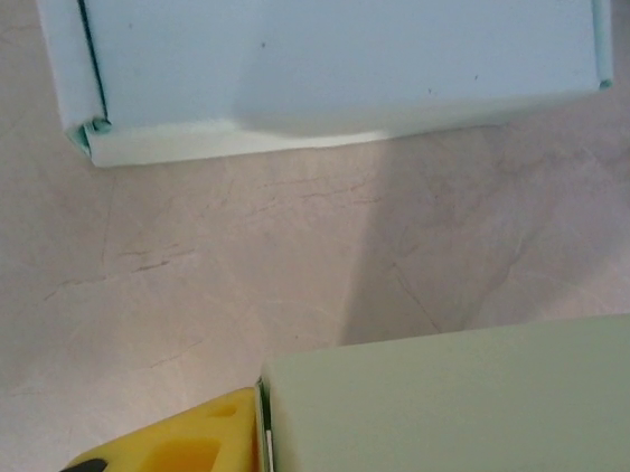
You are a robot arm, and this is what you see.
Along the viewing axis, the spot at pixel (421, 162) lies beyond the spot at pixel (235, 444) by 9.3 centimetres.
Along the viewing axis, the spot at pixel (330, 324) lies beyond the spot at pixel (357, 390) by 7.9 centimetres.
Along the viewing axis, the spot at pixel (266, 419) lies beyond the spot at pixel (627, 436) by 2.3 centimetres.
Seen from the camera, the spot at pixel (201, 451) lies at a depth of 7.0 centimetres.
The spot at pixel (330, 324) lies at a distance from the spot at pixel (357, 390) of about 7.9 centimetres.
